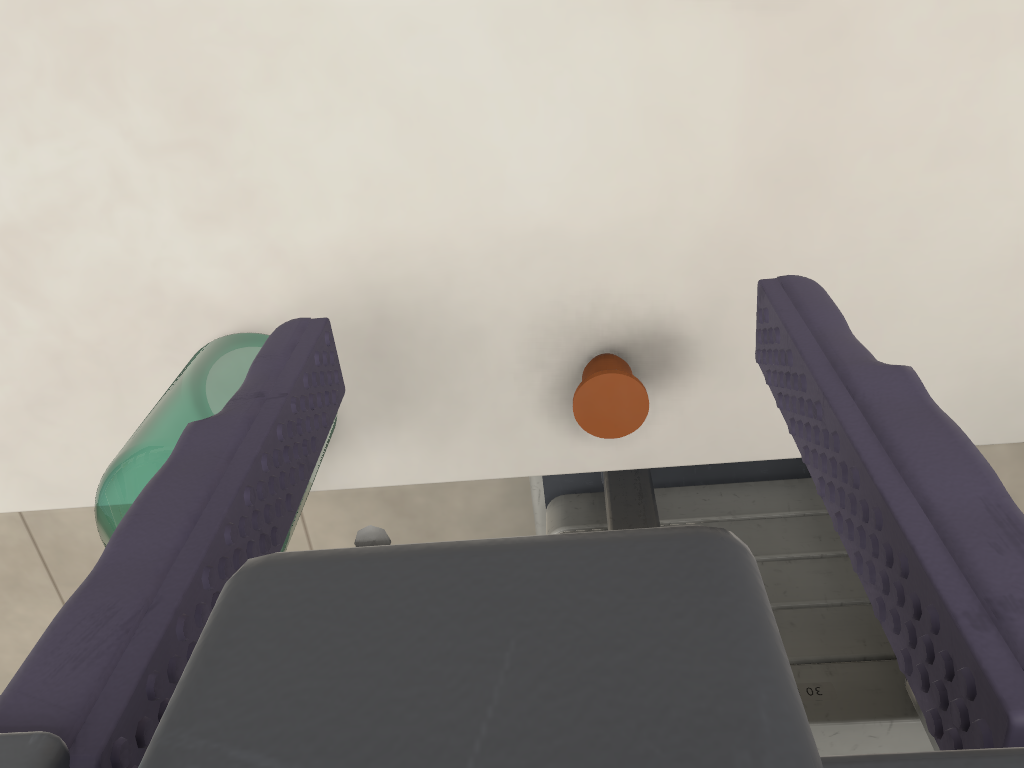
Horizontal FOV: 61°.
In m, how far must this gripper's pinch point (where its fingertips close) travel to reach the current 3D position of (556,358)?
0.319

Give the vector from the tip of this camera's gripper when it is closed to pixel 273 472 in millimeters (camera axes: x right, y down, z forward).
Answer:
(-42, 23, -37)

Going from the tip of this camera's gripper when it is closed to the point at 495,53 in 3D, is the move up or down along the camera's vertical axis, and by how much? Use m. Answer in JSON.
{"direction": "up", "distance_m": 0.147}

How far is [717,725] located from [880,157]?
443 mm

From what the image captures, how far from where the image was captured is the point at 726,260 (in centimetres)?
45.5

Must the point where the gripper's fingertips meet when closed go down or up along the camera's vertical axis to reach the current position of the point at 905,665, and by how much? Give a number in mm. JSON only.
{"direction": "down", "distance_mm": 40}

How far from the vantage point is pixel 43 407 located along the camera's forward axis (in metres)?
0.514

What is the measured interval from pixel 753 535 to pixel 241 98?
848mm

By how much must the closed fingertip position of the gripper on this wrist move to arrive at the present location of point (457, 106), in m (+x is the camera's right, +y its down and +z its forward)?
(-0.033, -0.126, 0.253)

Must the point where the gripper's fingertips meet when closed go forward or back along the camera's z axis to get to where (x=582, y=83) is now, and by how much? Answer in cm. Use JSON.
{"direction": "forward", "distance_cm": 24.5}

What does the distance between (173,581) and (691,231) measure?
384 millimetres

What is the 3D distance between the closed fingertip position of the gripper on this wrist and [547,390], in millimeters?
329

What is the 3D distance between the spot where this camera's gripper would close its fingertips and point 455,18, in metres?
0.285

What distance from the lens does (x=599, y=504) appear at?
1163 mm

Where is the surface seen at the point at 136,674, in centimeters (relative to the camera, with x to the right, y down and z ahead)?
(-3.9, 3.0, 8.9)

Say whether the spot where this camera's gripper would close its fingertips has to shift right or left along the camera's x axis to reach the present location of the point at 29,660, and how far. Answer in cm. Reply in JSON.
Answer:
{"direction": "left", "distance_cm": 5.7}

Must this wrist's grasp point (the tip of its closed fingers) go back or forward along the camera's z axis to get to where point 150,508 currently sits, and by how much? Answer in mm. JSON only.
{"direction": "back", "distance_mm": 54}

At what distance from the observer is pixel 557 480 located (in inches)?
46.67

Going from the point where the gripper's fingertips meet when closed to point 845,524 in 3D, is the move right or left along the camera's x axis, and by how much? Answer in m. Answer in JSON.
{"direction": "right", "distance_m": 0.038}

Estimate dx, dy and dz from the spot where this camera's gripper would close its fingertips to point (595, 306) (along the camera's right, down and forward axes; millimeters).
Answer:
(39, -33, 302)
